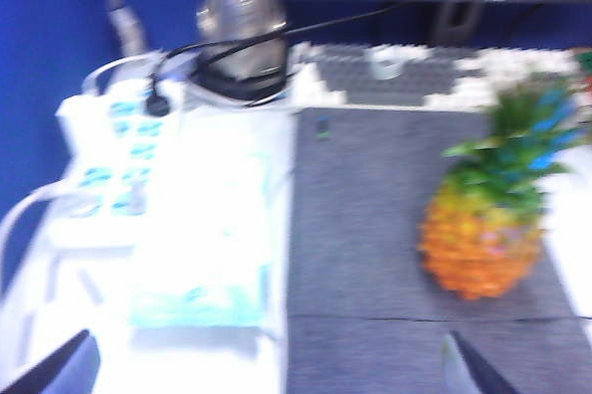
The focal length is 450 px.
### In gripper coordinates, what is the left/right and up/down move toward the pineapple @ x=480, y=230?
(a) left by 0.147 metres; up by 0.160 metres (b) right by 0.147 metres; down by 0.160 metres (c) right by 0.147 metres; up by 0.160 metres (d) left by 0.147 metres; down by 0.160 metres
b

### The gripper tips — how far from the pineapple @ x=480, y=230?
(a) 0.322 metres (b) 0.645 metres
a

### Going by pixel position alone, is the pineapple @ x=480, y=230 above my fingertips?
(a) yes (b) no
a

